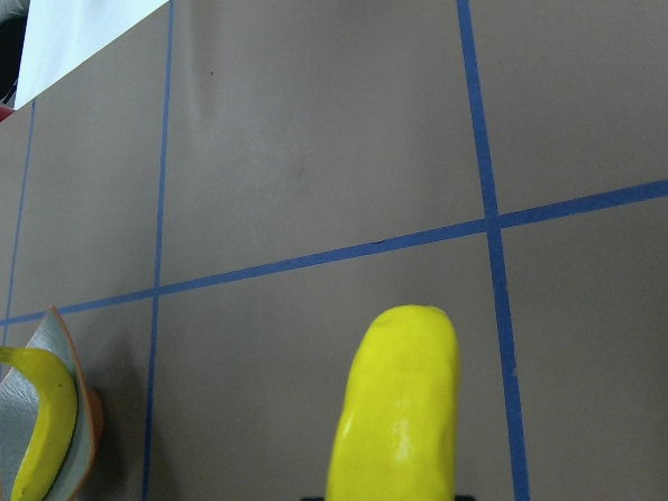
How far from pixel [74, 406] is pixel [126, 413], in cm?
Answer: The distance is about 5.6 cm.
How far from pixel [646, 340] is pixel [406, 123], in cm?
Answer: The distance is about 23.5 cm.
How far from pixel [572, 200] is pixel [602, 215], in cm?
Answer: The distance is about 2.1 cm.
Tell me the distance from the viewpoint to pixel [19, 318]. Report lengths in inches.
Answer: The camera is 31.9 in from pixel [19, 318].
